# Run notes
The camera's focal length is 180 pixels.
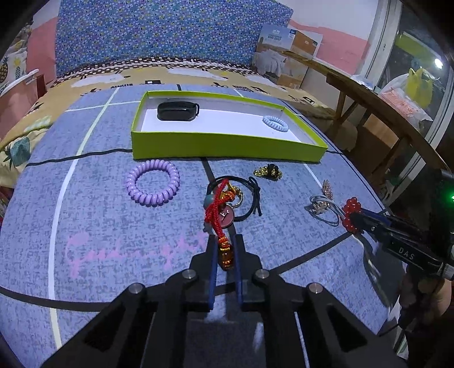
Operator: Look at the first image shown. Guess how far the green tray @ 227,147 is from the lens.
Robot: About 19.3 cm
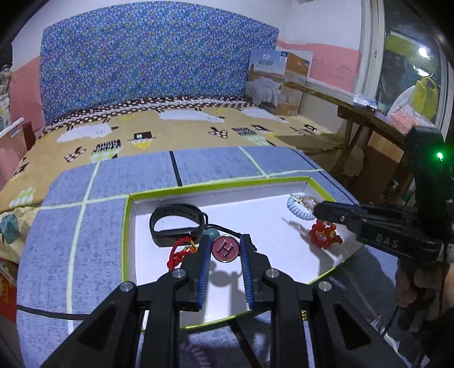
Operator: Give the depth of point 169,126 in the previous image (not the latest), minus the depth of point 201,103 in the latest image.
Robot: -86.6 cm
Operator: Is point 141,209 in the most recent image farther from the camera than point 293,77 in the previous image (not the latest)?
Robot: No
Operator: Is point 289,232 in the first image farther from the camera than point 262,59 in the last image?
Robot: No
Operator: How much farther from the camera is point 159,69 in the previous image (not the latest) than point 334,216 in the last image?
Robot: 60.6 cm
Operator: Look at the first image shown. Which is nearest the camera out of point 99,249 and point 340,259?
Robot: Point 99,249
